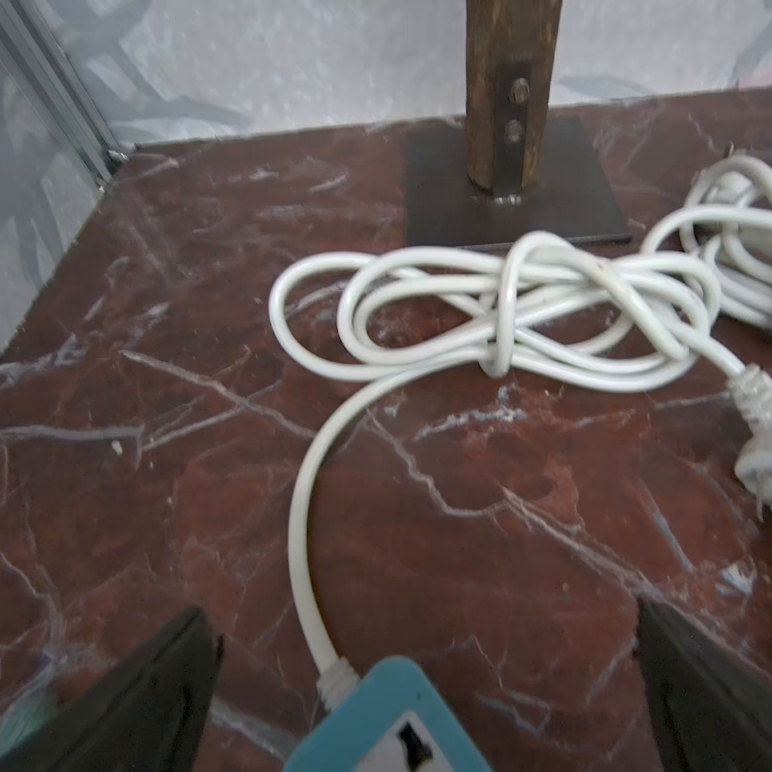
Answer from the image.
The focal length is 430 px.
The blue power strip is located 2.0 inches from the end effector's fingertips.
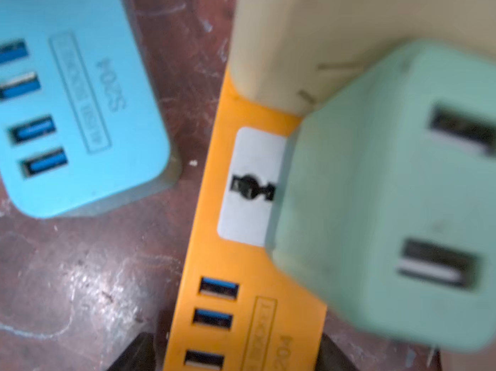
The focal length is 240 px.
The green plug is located 3.3 inches from the end effector's fingertips.
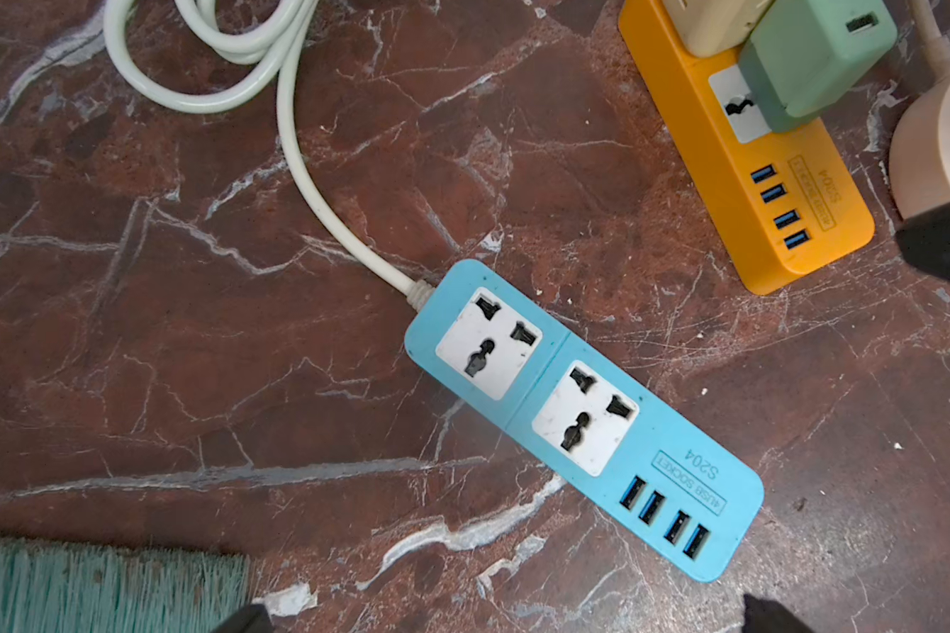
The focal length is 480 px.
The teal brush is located 8.5 inches from the end effector's fingertips.
